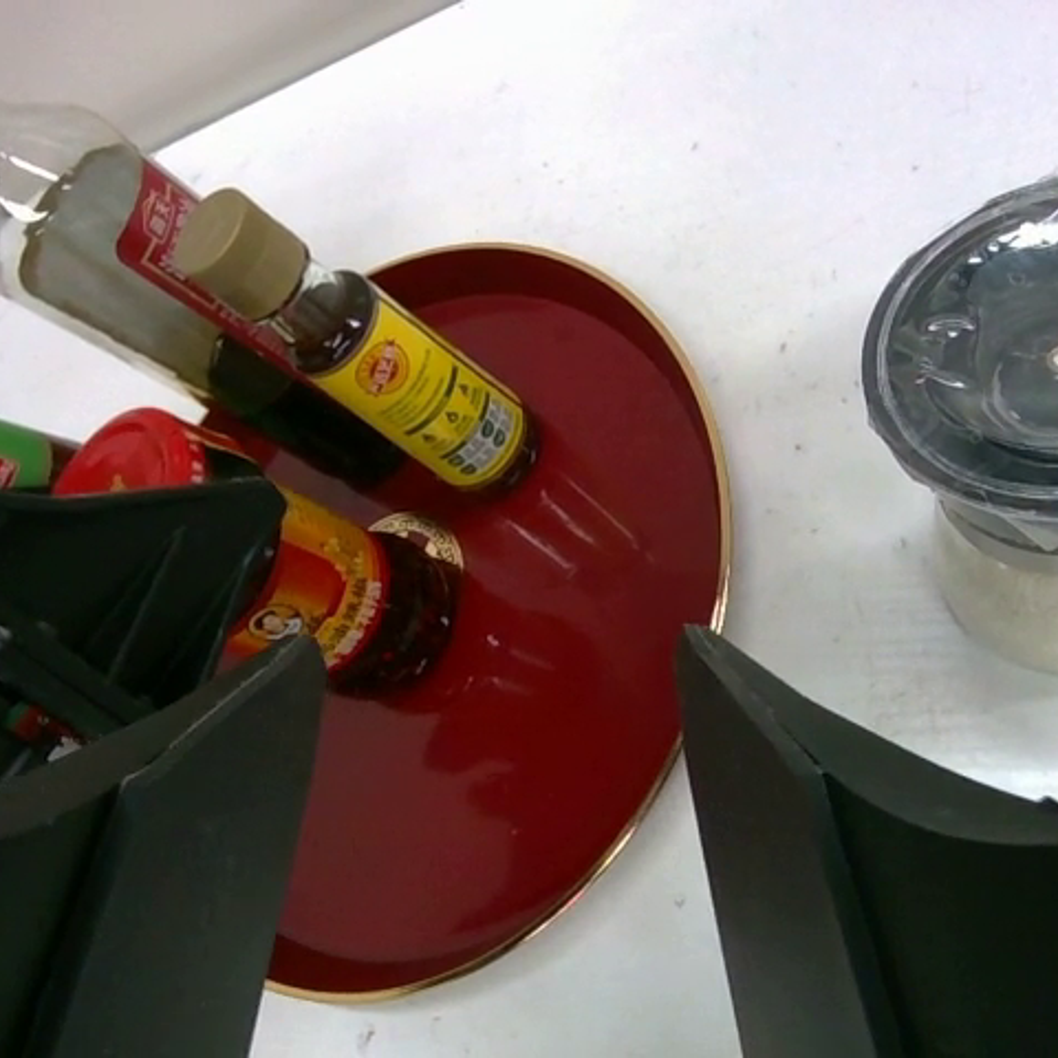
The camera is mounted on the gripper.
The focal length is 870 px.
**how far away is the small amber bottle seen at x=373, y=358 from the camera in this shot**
The small amber bottle seen at x=373, y=358 sits about 27 centimeters away.

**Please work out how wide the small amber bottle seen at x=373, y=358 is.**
roughly 3 centimeters

